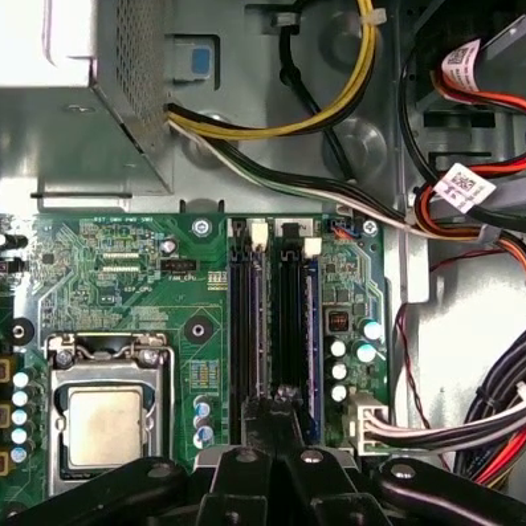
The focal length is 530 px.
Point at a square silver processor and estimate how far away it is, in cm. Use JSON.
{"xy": [104, 416], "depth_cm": 21.2}
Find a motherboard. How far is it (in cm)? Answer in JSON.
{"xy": [4, 357], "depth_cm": 21.3}
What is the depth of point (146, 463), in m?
0.110
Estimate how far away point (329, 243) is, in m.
0.227
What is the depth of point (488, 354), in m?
0.243
